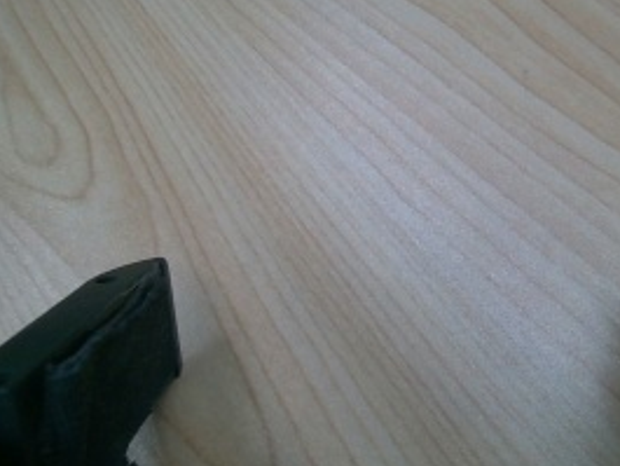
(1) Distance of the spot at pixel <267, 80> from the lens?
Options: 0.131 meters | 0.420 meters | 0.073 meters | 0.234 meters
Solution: 0.131 meters
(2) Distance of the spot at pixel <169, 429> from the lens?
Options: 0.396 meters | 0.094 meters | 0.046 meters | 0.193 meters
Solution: 0.094 meters
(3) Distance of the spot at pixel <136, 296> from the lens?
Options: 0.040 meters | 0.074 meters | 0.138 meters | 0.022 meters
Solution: 0.074 meters
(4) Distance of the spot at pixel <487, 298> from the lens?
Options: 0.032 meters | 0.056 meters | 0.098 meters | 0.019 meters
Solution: 0.098 meters
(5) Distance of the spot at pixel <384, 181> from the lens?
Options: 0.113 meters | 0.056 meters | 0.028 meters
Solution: 0.113 meters
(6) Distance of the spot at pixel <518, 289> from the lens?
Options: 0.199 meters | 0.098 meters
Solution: 0.098 meters
